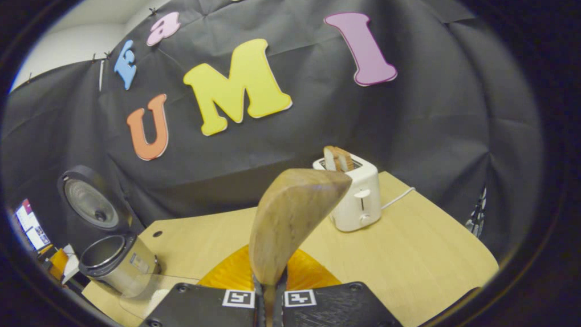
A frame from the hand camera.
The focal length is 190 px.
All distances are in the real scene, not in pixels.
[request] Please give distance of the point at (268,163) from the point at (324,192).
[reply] That's roughly 55.3 centimetres.
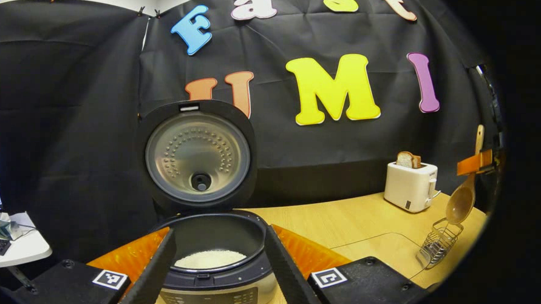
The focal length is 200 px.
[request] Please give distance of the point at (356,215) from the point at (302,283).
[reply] That's roughly 59.4 centimetres.
